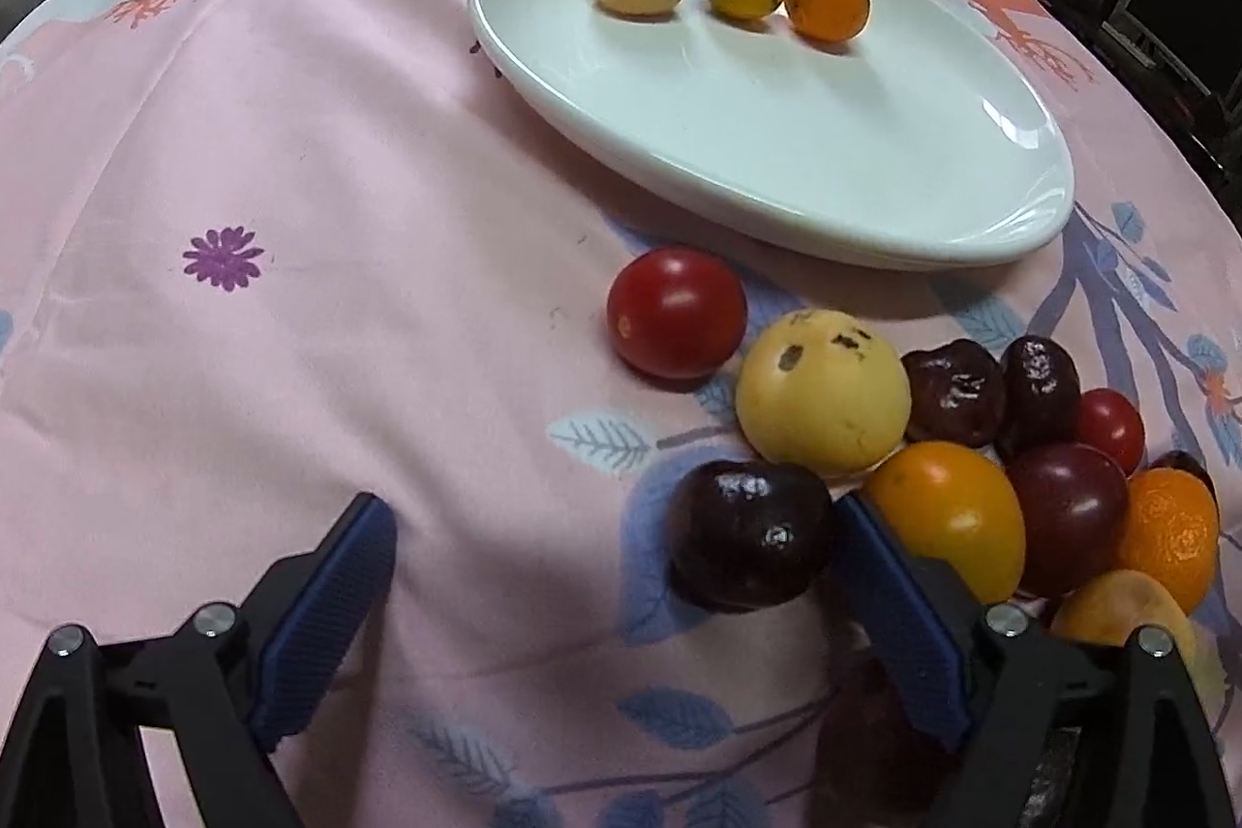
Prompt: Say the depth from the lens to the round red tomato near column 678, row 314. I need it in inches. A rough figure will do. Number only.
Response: 5

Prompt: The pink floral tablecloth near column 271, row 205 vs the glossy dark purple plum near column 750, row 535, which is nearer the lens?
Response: glossy dark purple plum

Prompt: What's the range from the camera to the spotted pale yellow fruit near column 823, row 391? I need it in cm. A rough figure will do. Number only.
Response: 11

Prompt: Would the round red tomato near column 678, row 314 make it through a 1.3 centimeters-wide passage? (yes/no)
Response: no

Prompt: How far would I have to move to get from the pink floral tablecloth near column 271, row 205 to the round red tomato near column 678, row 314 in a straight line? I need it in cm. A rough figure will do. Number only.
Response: 13

